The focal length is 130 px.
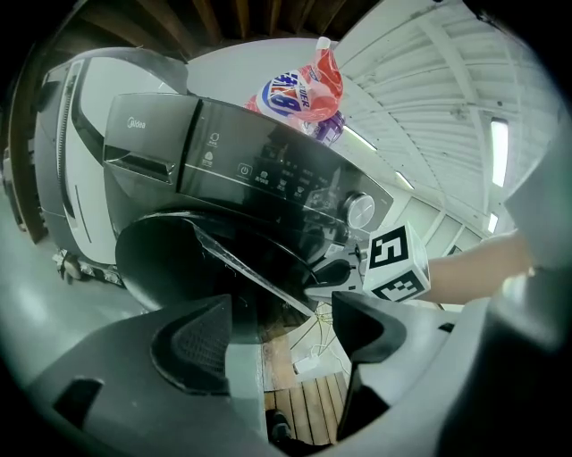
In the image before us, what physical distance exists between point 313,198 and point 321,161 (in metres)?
0.06

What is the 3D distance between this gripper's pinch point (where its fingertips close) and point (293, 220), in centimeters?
12.4

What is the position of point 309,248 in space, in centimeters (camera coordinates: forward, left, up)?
(24.7, -5.3, -3.6)

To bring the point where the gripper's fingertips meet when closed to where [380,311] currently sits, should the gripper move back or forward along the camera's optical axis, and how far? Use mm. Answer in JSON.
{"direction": "back", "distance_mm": 64}

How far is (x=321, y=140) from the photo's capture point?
35.5 centimetres

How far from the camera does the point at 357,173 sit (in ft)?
0.64

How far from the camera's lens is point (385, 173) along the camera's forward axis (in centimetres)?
403.8

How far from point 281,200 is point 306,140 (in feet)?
0.30

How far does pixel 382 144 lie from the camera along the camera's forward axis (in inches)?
107.38

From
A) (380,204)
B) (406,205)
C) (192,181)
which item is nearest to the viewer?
(192,181)

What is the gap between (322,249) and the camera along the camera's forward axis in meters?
0.25

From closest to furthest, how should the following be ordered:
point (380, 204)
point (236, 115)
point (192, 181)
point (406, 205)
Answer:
1. point (236, 115)
2. point (192, 181)
3. point (380, 204)
4. point (406, 205)

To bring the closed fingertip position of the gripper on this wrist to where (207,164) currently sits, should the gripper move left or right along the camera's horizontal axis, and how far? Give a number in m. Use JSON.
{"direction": "left", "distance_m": 0.105}

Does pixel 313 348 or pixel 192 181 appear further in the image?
pixel 313 348

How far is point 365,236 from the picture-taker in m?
0.27

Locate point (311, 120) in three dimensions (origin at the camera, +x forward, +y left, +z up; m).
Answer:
(0.136, -0.036, 0.132)

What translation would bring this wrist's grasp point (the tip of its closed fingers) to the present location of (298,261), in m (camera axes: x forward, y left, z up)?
(0.110, -0.021, 0.001)

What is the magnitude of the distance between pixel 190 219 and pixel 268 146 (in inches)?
5.46

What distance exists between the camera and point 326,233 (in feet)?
0.78

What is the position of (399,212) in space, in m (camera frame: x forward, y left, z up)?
(4.423, -4.811, 0.684)

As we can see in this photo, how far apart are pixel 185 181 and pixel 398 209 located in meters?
6.46

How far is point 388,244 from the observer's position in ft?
0.47

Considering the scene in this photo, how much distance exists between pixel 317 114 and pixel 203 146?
15.9 cm

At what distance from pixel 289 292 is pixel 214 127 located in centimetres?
28.7

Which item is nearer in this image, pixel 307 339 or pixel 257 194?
pixel 257 194

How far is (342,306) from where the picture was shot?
67mm

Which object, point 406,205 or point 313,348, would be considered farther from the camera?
point 406,205
